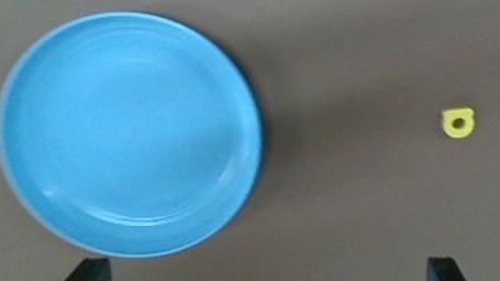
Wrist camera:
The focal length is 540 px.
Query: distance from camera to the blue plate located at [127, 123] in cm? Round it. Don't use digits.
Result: forty-two centimetres
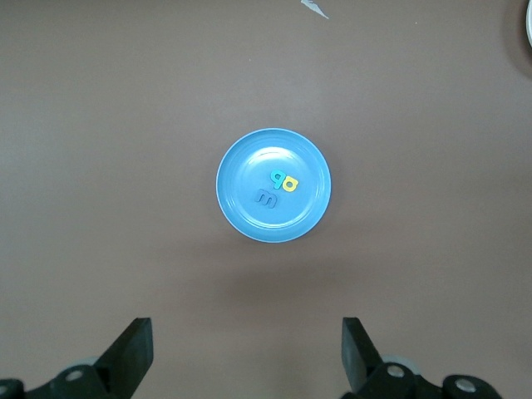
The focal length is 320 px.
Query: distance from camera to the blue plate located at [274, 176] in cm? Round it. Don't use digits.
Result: fifty-seven centimetres
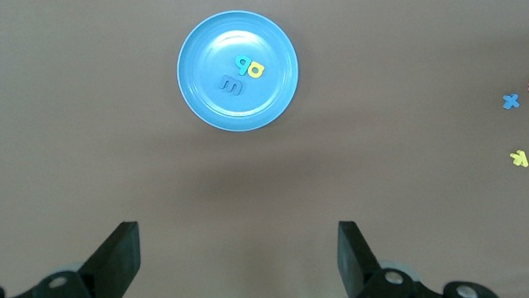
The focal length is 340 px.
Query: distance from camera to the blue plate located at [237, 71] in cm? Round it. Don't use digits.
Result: fifty-seven centimetres
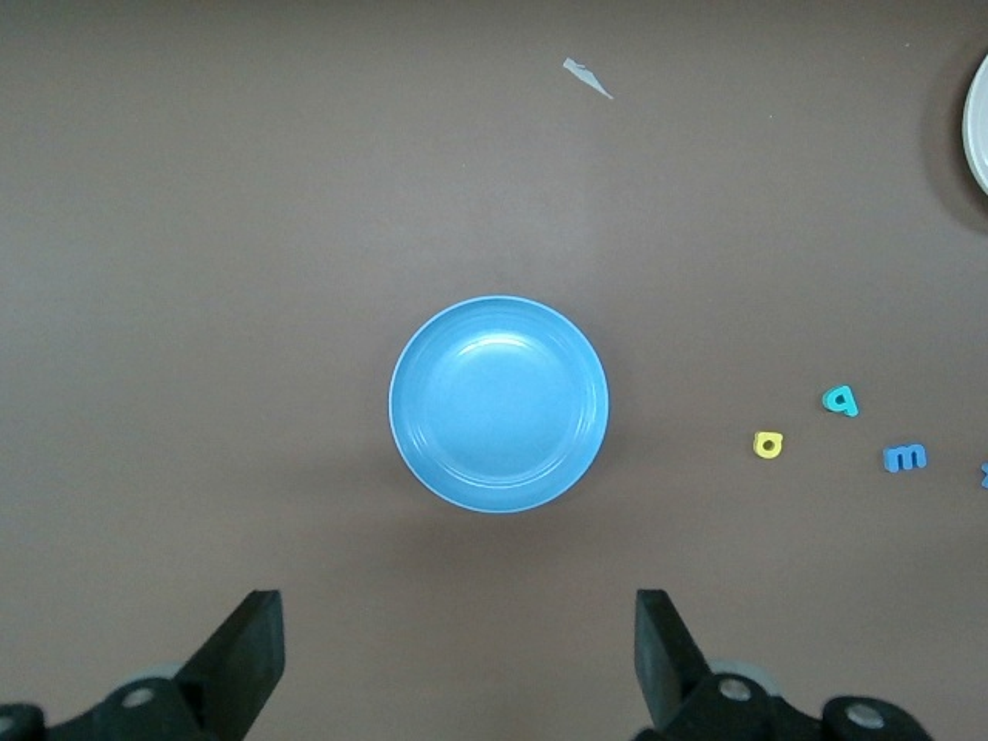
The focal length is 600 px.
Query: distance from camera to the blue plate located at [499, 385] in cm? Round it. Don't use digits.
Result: fifty-six centimetres
